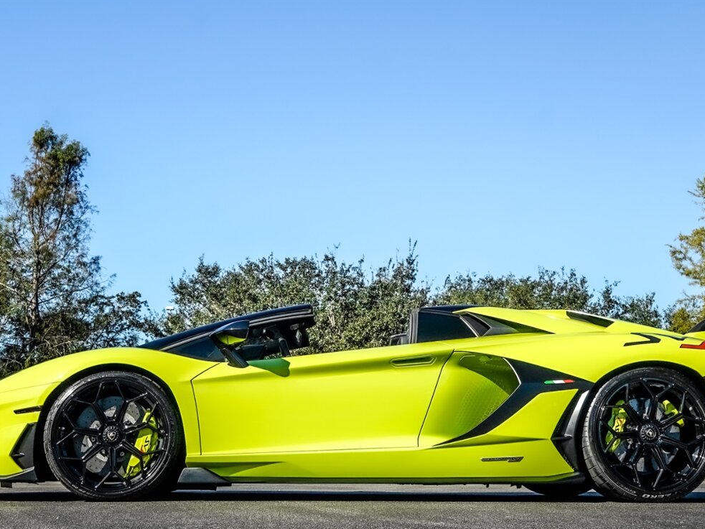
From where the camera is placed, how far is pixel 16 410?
5.50m

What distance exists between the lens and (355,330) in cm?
2815

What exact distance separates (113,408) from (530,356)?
2.54 meters

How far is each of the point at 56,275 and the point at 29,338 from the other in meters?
2.87

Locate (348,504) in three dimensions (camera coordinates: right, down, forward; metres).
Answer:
(-0.02, 1.35, 5.13)

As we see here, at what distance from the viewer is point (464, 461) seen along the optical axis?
5.39 m

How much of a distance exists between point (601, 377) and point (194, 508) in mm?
2493

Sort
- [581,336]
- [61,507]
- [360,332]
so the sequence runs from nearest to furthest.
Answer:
[61,507]
[581,336]
[360,332]

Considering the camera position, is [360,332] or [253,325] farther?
[360,332]

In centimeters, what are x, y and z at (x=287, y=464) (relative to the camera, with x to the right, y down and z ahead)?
(-38, 117, 536)

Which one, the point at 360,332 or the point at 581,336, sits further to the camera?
the point at 360,332

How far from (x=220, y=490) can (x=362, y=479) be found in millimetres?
2847

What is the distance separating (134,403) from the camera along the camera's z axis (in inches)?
217

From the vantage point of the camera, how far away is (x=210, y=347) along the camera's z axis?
5713mm

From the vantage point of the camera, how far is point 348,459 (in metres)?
5.36

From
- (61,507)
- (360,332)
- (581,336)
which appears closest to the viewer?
(61,507)

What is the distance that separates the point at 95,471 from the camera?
542 cm

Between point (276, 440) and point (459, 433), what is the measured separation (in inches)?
42.7

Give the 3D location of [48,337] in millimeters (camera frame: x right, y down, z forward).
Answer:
(-10807, 2606, 32536)

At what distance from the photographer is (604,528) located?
12.8 feet

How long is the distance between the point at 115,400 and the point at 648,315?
147ft

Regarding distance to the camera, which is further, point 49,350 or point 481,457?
point 49,350

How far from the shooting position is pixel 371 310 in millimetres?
29280
